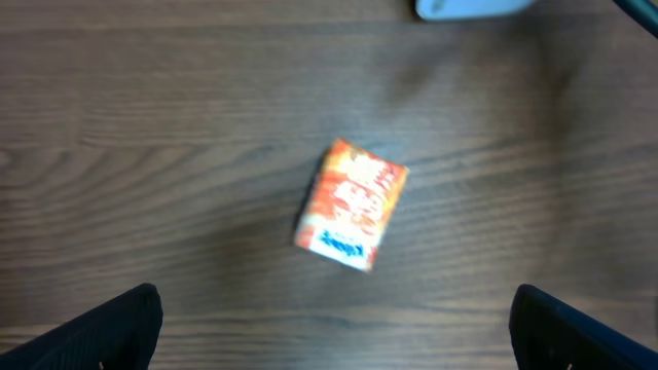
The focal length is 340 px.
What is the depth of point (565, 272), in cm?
24.9
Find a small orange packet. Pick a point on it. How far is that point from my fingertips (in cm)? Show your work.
Where the fingertips would meet: pixel (326, 304), depth ≈ 9.5 cm
Small orange packet: pixel (360, 181), depth ≈ 21.5 cm
Ahead = object depth − fingertip depth = 21.5 − 9.5 = 12.0 cm
Right of the fingertips ≈ 2.0 cm
Down from the fingertips ≈ -3.7 cm
Total distance = √(ahead² + right² + down²) = √(12.0² + 2.0² + (-3.7)²) = 12.7 cm
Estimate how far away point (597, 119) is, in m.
0.256
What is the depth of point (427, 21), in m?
0.255
